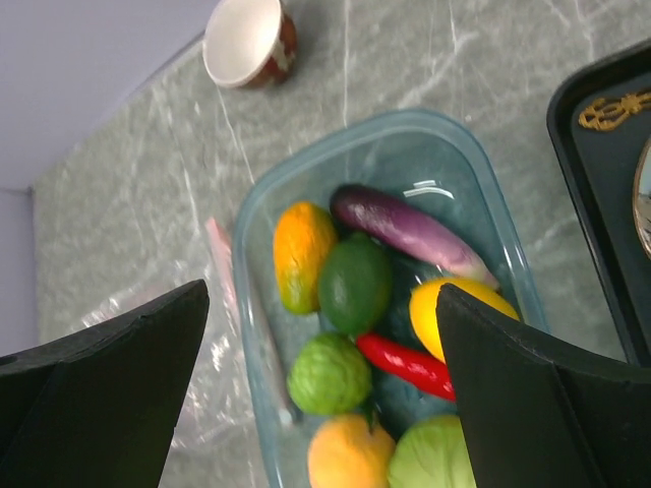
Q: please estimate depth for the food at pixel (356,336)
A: About 0.345 m.
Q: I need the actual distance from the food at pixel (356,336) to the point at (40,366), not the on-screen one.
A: About 0.290 m.
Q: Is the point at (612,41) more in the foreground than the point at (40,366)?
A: No.
